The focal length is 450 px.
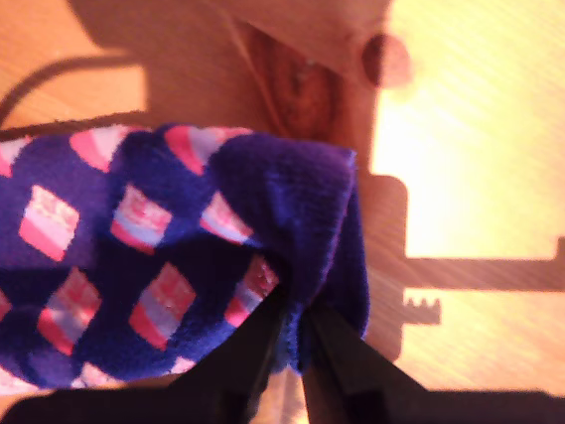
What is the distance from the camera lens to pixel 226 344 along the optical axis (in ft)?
0.311

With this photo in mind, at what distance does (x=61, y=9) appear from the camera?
13.2 cm

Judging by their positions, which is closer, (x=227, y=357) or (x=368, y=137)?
(x=227, y=357)

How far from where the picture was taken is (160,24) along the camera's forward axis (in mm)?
131

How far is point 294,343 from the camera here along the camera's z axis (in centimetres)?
11.8

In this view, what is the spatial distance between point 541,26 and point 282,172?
0.084m

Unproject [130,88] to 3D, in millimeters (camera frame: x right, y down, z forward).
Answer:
(-46, -37, 136)

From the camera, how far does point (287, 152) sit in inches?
4.75

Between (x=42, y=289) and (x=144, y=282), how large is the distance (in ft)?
0.109

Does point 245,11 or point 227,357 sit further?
point 245,11

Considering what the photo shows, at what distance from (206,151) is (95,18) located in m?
0.051

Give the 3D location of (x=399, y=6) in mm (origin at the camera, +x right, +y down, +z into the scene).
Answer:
(33, -58, 126)

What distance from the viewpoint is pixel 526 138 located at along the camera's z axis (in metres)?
0.132

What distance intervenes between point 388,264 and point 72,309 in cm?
10.0

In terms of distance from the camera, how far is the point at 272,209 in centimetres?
12.4

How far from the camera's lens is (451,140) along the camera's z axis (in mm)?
134

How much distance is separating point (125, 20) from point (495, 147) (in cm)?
11.5

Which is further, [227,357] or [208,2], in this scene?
[208,2]

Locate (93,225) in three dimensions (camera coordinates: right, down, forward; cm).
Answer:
(-5.8, 0.4, 14.0)

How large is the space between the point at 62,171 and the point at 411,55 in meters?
0.108

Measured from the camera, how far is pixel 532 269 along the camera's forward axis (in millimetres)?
141
